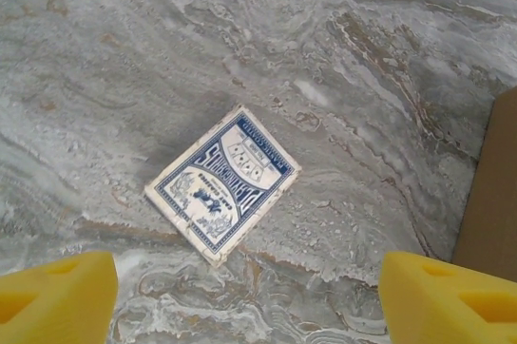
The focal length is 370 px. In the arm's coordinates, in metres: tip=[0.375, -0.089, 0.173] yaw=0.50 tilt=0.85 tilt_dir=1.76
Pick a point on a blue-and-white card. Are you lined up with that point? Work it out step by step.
Blue-and-white card: pixel (225, 181)
Where the gripper would land if lowered vertically: (163, 270)
Offset right in the image ≈ 0.033 m
Offset up in the image ≈ 0.055 m
Image right, in the arm's axes = (cos(yaw), sin(yaw)) = (cos(0.50), sin(0.50)) = (0.878, 0.479)
Image up, in the arm's axes = (-sin(yaw), cos(yaw)) = (-0.479, 0.878)
Move = offset right × image right + offset up × image up = 0.033 × (0.878, 0.479) + 0.055 × (-0.479, 0.878) = (0.003, 0.064) m
Goal = tip + move = (0.375, -0.089) + (0.003, 0.064) = (0.378, -0.025) m
Length of the move = √(0.003² + 0.064²) = 0.064 m
Lined up (within 0.02 m)? 0.064 ≥ 0.02, so no
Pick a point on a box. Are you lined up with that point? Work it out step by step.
Box: pixel (500, 234)
Where the gripper would land if lowered vertically: (163, 270)
Offset right in the image ≈ 0.233 m
Offset up in the image ≈ 0.026 m
Image right, in the arm's axes = (cos(yaw), sin(yaw)) = (cos(0.50), sin(0.50)) = (0.878, 0.479)
Image up, in the arm's axes = (-sin(yaw), cos(yaw)) = (-0.479, 0.878)
Move = offset right × image right + offset up × image up = 0.233 × (0.878, 0.479) + 0.026 × (-0.479, 0.878) = (0.192, 0.134) m
Goal = tip + move = (0.375, -0.089) + (0.192, 0.134) = (0.567, 0.045) m
Length of the move = √(0.192² + 0.134²) = 0.234 m
Lined up (within 0.02 m)? 0.234 ≥ 0.02, so no
